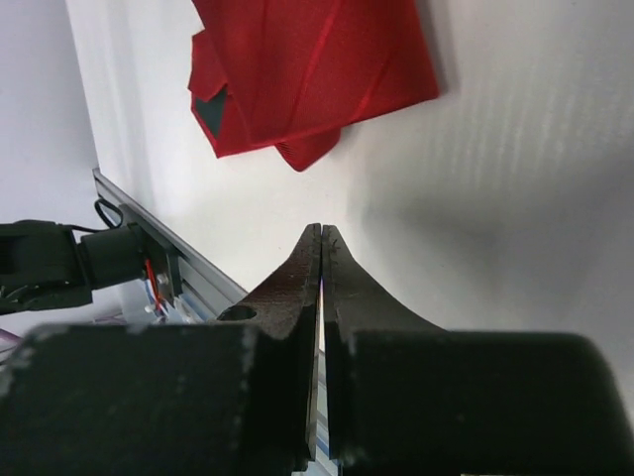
[INFO] camera depth of pixel column 548, row 82: 11.3 cm
[INFO] depth of pixel column 127, row 99: 43.3 cm
[INFO] Euclidean pixel column 140, row 169–pixel column 489, row 108: 41.8 cm
[INFO] pixel column 405, row 260–pixel column 548, row 82 distance: 8.4 cm
[INFO] sensor-to-pixel column 405, row 260 distance: 16.7 cm
[INFO] pixel column 452, row 230 to pixel column 607, row 91 dist: 6.3 cm
